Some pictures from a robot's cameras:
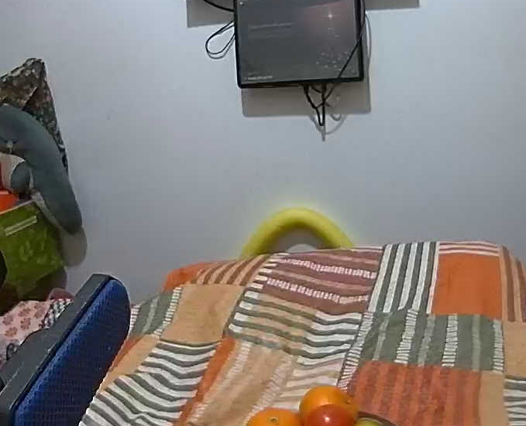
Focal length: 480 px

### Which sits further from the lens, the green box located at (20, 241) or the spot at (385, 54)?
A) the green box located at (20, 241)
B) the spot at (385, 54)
A

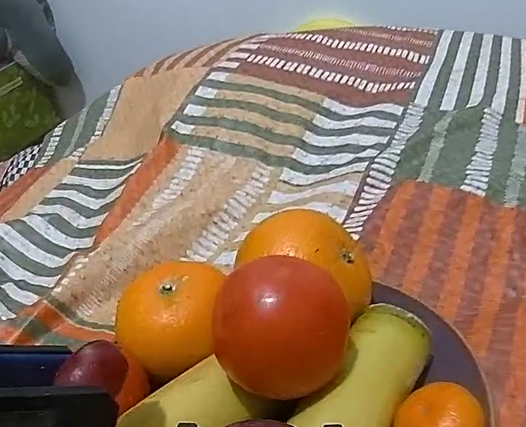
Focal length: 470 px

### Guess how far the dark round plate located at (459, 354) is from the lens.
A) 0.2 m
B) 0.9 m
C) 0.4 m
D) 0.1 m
A

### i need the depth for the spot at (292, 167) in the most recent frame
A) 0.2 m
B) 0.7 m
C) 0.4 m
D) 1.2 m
C

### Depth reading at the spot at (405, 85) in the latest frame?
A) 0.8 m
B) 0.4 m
B

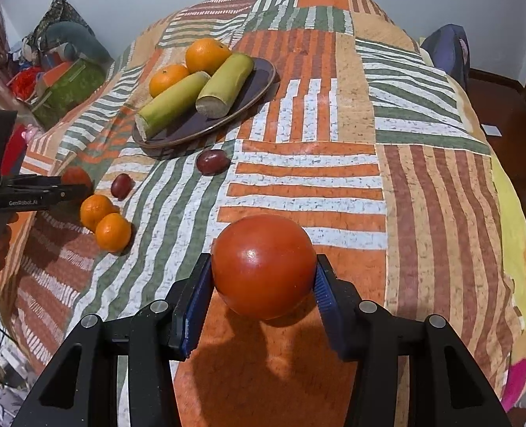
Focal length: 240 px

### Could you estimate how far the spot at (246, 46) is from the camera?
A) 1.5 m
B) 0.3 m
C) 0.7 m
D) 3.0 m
B

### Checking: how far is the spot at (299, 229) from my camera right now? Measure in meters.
0.1 m

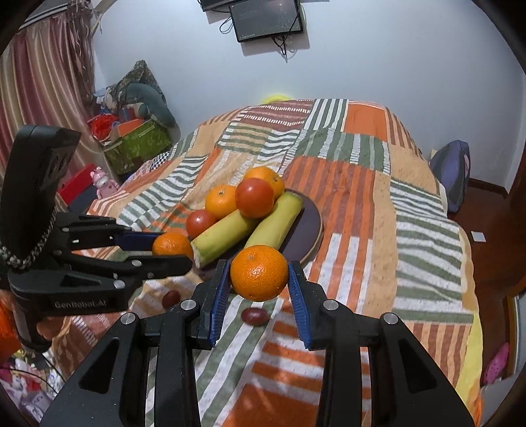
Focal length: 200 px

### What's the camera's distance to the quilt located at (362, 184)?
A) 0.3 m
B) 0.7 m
A

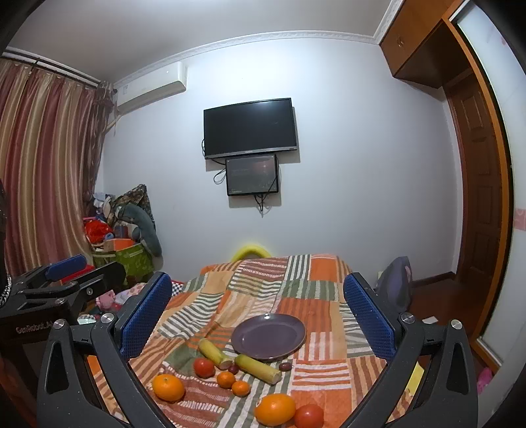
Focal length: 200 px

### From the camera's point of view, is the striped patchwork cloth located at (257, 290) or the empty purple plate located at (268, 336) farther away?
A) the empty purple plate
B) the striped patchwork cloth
B

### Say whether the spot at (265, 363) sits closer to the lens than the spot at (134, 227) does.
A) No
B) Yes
B

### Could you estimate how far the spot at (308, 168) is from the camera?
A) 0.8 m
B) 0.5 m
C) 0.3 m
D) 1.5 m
D

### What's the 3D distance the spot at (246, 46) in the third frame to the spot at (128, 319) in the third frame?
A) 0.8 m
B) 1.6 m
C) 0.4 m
C

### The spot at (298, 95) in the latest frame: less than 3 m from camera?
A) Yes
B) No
A

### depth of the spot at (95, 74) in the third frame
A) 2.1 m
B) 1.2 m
B

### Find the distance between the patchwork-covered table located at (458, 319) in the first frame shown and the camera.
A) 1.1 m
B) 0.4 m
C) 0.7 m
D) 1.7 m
C

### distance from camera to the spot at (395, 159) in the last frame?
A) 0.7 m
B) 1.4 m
B

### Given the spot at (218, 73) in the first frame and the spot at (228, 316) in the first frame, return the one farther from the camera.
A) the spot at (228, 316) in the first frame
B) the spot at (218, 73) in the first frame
B

